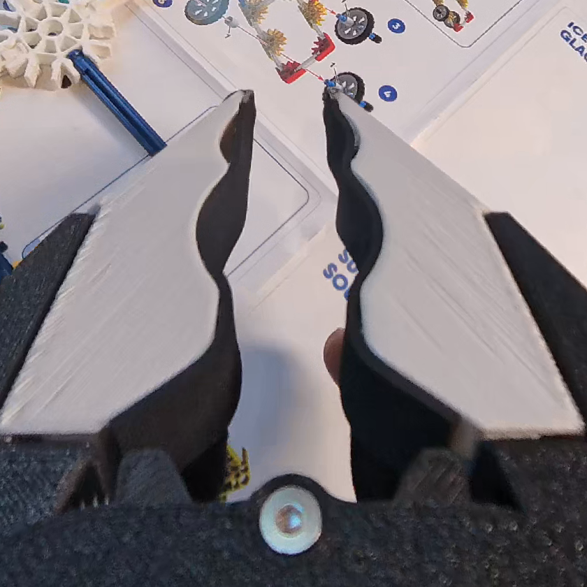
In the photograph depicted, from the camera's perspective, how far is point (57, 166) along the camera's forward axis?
0.541ft

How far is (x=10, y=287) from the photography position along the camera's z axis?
0.083 meters

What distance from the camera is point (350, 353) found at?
0.255ft

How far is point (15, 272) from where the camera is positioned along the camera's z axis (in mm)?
85

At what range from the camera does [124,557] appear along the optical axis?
56 mm
